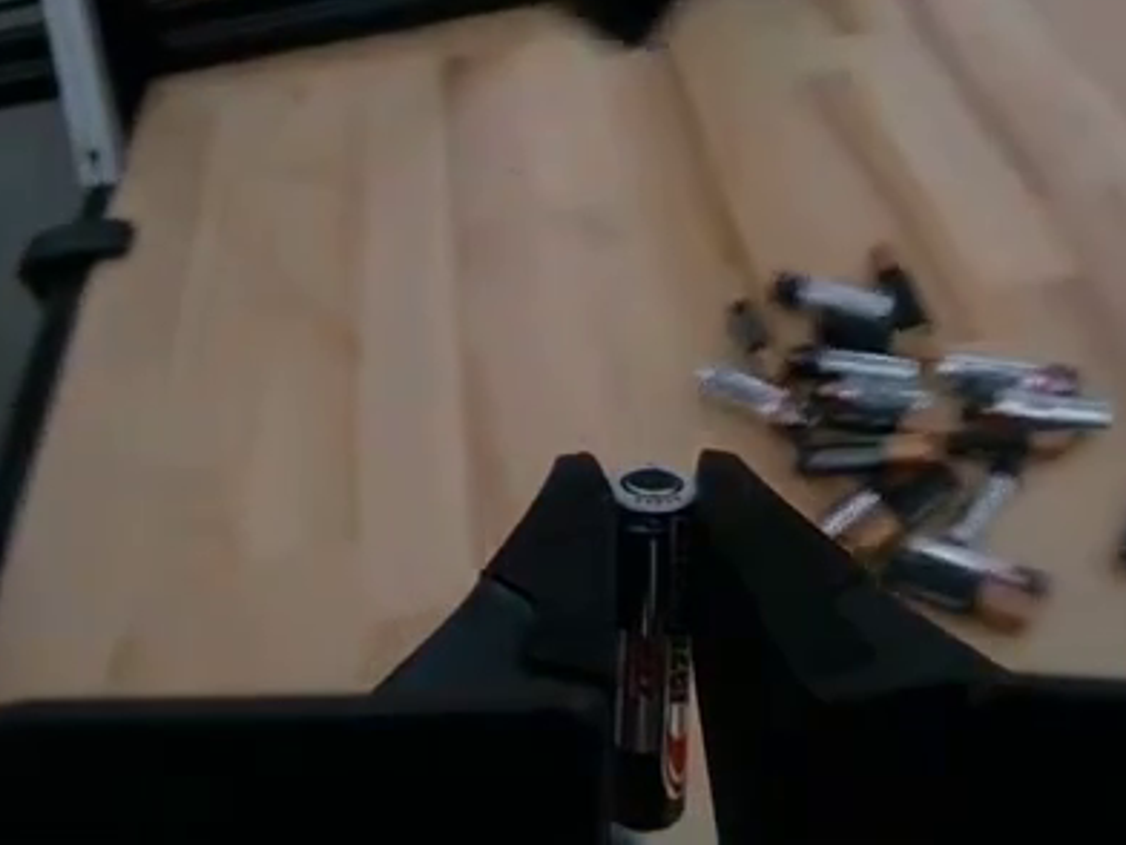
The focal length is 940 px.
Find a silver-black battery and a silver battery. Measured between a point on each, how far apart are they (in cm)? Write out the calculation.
Silver-black battery: pixel (656, 495), depth ≈ 9.3 cm
Silver battery: pixel (733, 386), depth ≈ 37.9 cm
Gap in the image plane ≈ 6.7 cm
Depth gap = 37.9 - 9.3 = 28.6 cm
Straight-line distance = √(gap in the image plane² + depth gap²) = √(6.7² + 28.6²) = 29.4 cm
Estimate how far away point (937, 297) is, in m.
0.40
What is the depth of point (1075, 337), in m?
0.38
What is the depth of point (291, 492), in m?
0.38
